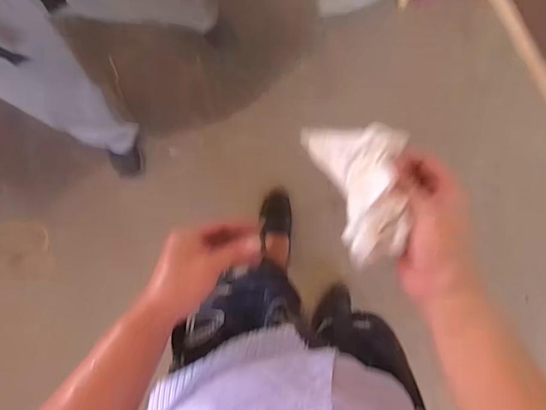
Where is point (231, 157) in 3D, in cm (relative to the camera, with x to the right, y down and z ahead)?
(-13.6, -15.6, 140.8)

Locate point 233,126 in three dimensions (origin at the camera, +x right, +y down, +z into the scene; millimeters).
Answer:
(-130, -256, 1378)

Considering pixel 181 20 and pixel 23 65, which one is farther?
pixel 181 20

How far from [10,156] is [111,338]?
133.0 centimetres

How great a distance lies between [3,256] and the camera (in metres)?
1.441

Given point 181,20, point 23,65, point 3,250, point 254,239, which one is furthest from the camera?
point 3,250

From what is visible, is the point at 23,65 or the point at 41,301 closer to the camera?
the point at 23,65

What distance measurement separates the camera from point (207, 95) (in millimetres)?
1380

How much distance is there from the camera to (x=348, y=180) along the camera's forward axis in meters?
0.387

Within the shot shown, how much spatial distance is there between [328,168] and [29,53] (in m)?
0.657

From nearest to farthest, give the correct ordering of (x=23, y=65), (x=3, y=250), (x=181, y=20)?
(x=23, y=65)
(x=181, y=20)
(x=3, y=250)

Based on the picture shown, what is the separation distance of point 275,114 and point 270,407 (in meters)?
1.099

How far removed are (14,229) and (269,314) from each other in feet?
3.765

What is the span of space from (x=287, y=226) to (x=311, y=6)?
0.673 metres

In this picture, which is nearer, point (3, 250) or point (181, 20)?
point (181, 20)

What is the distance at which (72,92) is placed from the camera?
970 millimetres

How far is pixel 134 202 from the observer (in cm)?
146.5

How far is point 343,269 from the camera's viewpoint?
132.4 cm

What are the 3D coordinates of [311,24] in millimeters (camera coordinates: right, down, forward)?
(119, -555, 1302)

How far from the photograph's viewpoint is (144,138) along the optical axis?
1.364 metres

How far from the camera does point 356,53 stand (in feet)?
4.184

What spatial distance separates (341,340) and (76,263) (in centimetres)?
120.8

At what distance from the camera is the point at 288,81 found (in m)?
1.317
